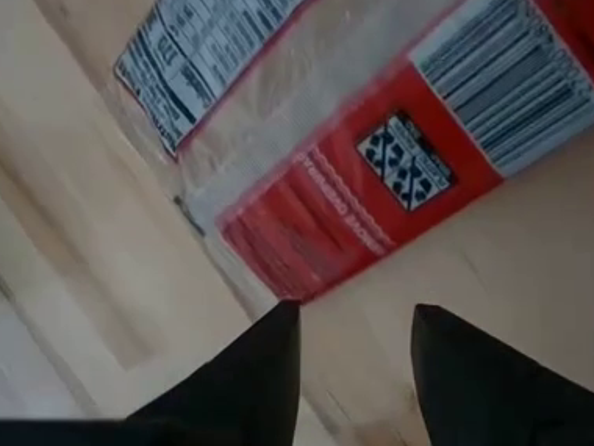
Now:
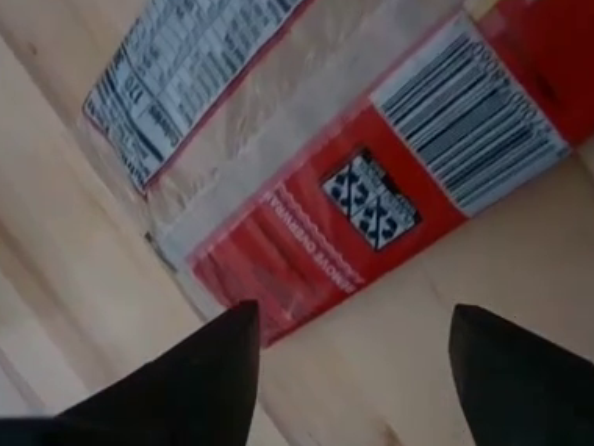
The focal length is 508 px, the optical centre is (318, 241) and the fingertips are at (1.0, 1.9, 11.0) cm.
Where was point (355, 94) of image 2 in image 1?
[393, 53]
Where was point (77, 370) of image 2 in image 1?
[100, 332]
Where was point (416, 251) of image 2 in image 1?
[450, 214]
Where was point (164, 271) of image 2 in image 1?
[192, 235]
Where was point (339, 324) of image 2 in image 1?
[368, 288]
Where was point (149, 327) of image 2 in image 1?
[175, 291]
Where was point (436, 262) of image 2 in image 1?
[469, 225]
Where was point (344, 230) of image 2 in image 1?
[377, 192]
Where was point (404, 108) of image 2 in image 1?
[442, 67]
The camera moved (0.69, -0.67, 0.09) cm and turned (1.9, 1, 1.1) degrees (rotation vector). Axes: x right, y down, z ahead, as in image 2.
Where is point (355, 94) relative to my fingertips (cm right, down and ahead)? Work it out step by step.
Same point in image 1: (393, 53)
Lens distortion: small
Without the rotation = (393, 53) rotated by (-1.9, -1, -1.1) degrees = (380, 71)
Disparity in x = 380 - 355 = 25 px
Pixels from centre = 380 - 318 = 62 px
Depth = (focal length × move right - pixels from centre × move ahead) / disparity = (508 × 0.69 - 62 × 0.09) / 25 = (350.52 - 5.58) / 25 = 344.94 / 25 = 13.8 cm
Right of the camera = (x - centre x) × depth / focal length = (355 - 318) × 13.8 / 508 = 1.0 cm
Down from the camera = (y - centre y) × depth / focal length = (94 - 241) × 13.8 / 508 = -4.0 cm
Offset = (right, down, depth) - fingertips = (1.0, -4.0, 13.8) - (1.0, 1.9, 11.0) = (0.0, -5.9, 2.8) cm
Would the fingertips close on that exact spot? no
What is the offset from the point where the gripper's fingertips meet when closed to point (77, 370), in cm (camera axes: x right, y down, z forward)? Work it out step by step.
Same point in image 1: (100, 332)
Lens distortion: small
Without the rotation = (100, 332) rotated by (-1.9, -1, -1.1) degrees = (90, 355)
Disparity in y = 355 - 370 = -15 px
Pixels from centre = 355 - 241 = 114 px
Depth = (focal length × move down - pixels from centre × move ahead) / disparity = (508 × (-0.67) - 114 × 0.09) / (-15) = (-340.36 - 10.26) / (-15) = -350.62 / (-15) = 23.4 cm
Right of the camera = (x - centre x) × depth / focal length = (77 - 318) × 23.4 / 508 = -11.1 cm
Down from the camera = (y - centre y) × depth / focal length = (370 - 241) × 23.4 / 508 = 5.9 cm
Offset = (right, down, depth) - fingertips = (-11.1, 5.9, 23.4) - (1.0, 1.9, 11.0) = (-12.1, 4.0, 12.4) cm
Would the fingertips close on that exact spot? no
